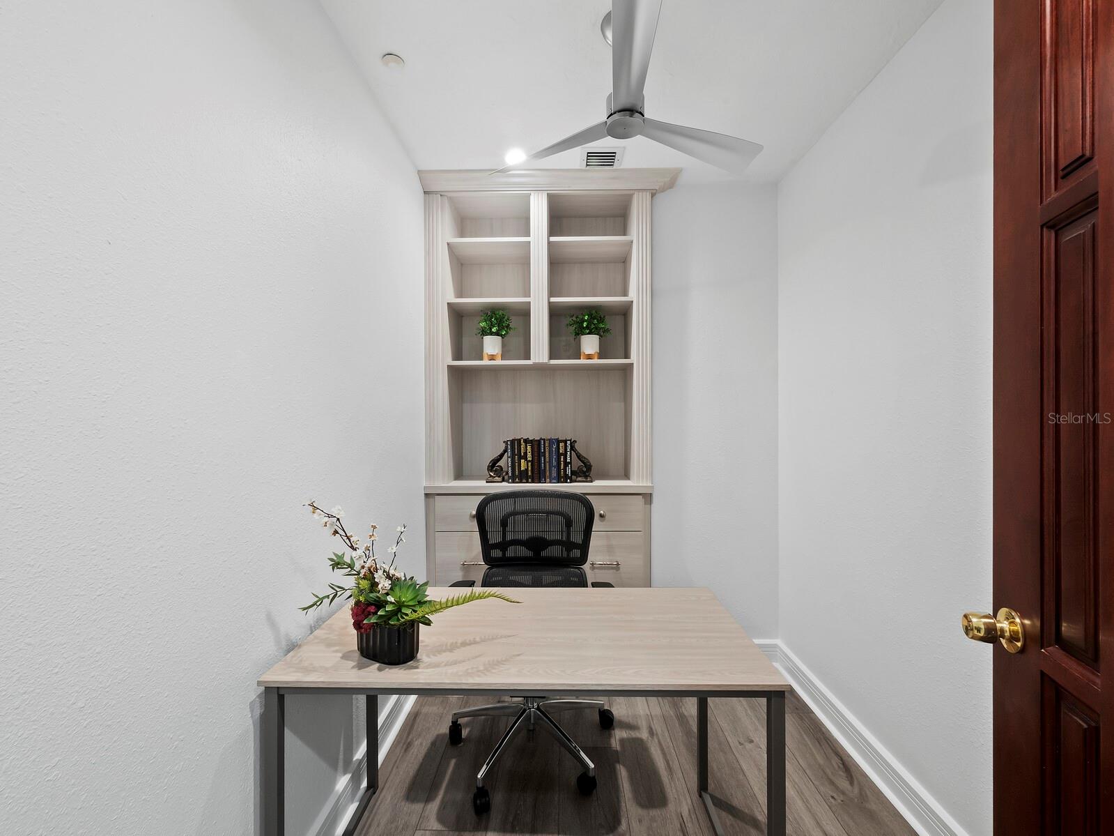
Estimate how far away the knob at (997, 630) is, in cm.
78.0
